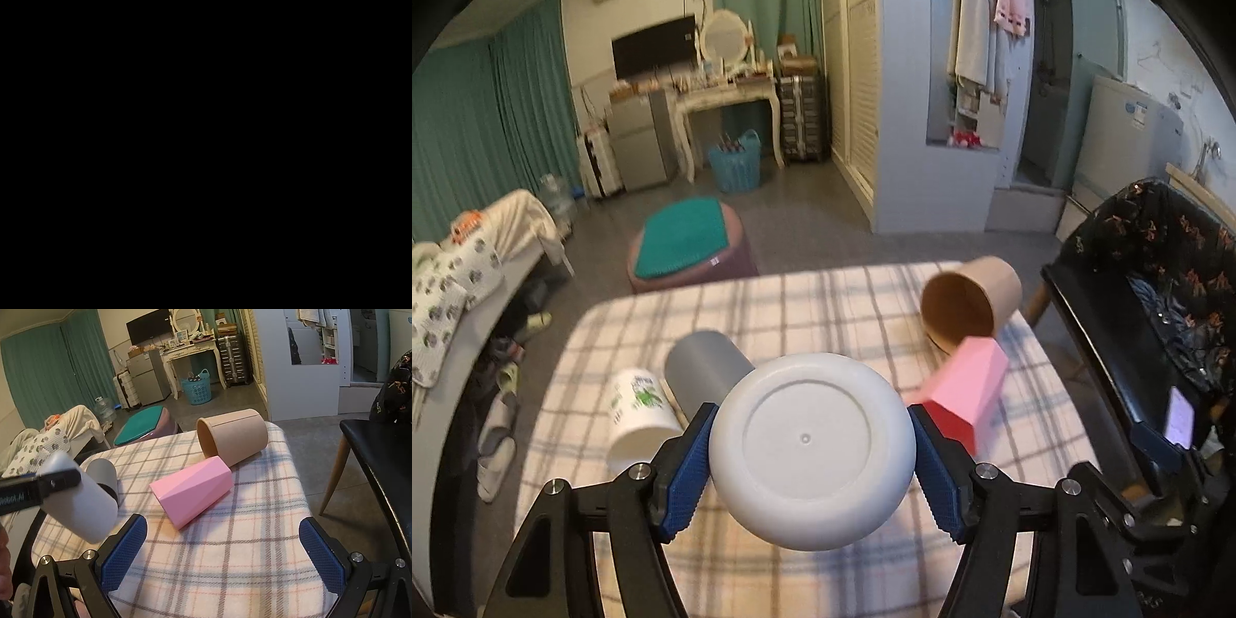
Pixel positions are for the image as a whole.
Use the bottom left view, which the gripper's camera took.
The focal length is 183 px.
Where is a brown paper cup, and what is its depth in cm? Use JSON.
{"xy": [233, 439], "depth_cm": 24.7}
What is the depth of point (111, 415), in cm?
246.0
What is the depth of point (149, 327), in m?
2.006
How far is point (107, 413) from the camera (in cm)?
237.7
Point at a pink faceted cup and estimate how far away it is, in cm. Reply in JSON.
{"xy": [194, 491], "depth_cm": 20.6}
